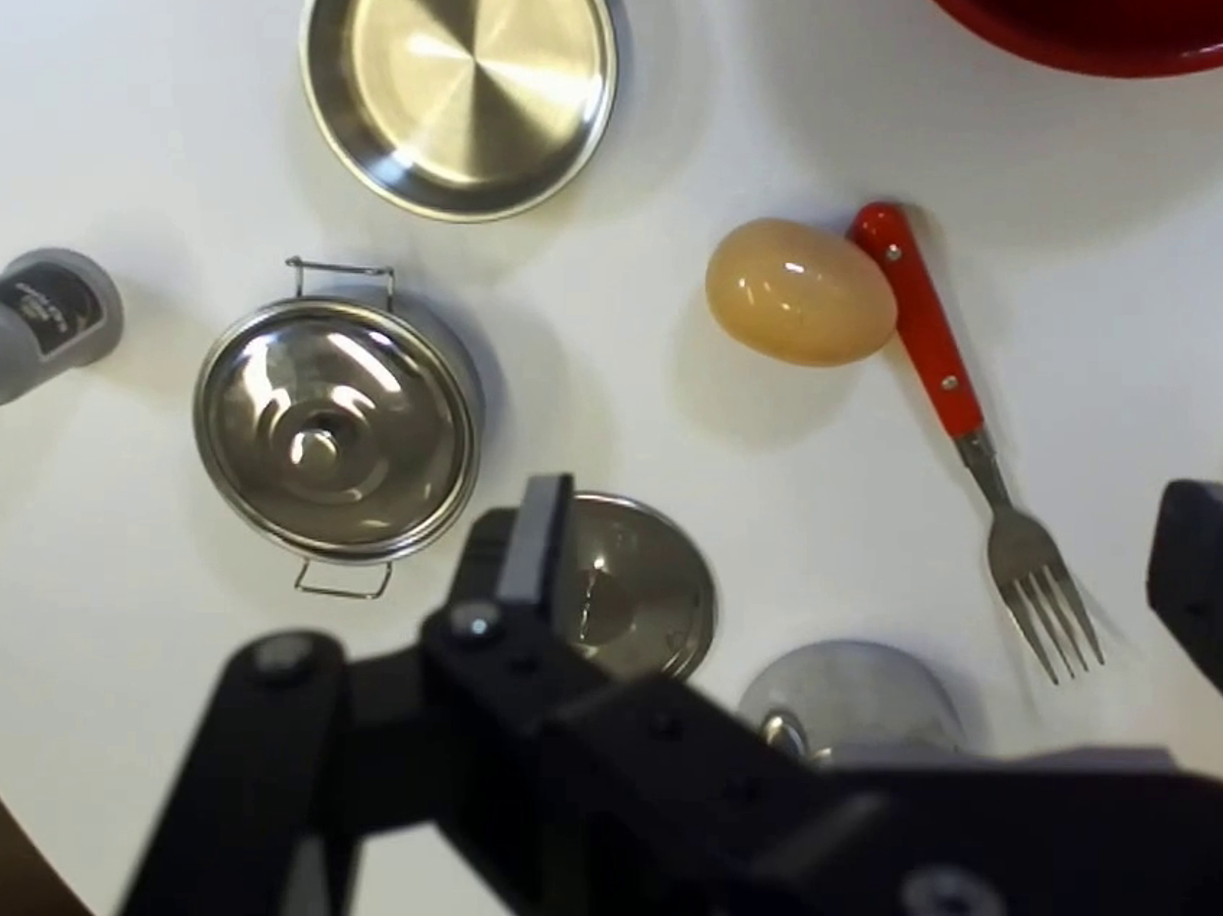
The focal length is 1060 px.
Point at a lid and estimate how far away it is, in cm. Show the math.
Pixel: (334, 415)
Opposite edges: (195, 406), (476, 453)
Apparent size = √((476 - 195)² + (453 - 406)²) = 285 px
Real size ≈ 9.4 cm
Depth = focal length × real size / apparent size = 1060 × 9.4 / 285 = 35.0 cm
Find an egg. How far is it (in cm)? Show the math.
Pixel: (797, 289)
Opposite edges: (708, 264), (894, 325)
Apparent size = √((894 - 708)² + (325 - 264)²) = 196 px
Real size ≈ 6.1 cm
Depth = focal length × real size / apparent size = 1060 × 6.1 / 196 = 33.0 cm
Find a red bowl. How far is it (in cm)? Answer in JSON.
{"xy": [1099, 10], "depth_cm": 27.4}
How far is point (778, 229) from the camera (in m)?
0.328
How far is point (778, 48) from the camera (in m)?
0.334
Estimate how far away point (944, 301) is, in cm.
35.9
